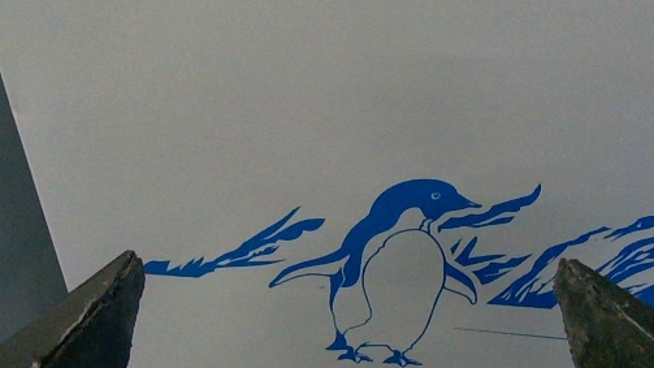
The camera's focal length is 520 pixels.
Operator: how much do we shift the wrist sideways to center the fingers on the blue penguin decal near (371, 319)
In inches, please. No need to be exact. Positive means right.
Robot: +1
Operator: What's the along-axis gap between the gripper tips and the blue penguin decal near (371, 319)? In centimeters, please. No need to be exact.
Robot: 12
